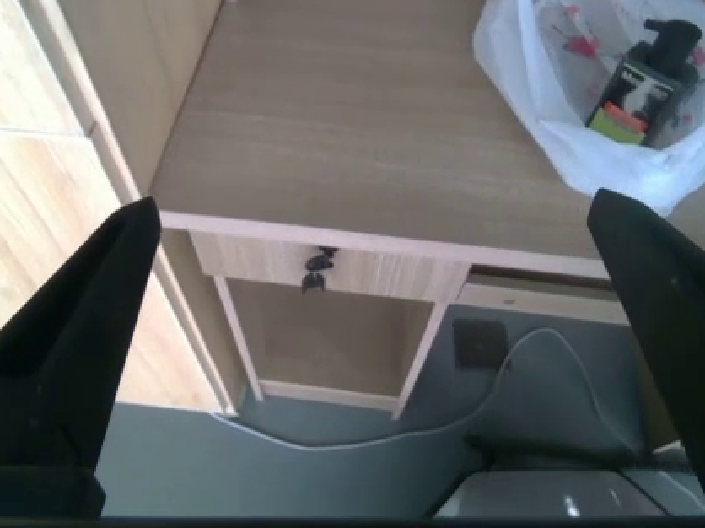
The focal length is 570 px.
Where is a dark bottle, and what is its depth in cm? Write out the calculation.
Pixel: (655, 76)
Edges: (621, 63), (682, 100)
Span in the image = √((682 - 621)² + (100 - 63)²) = 71 px
Actual span ≈ 5.7 cm
Depth = focal length · actual span / span in the image = 570 · 5.7 / 71 = 45.8 cm
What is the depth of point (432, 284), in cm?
57.0
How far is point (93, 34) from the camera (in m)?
0.380
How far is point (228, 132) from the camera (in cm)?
55.2
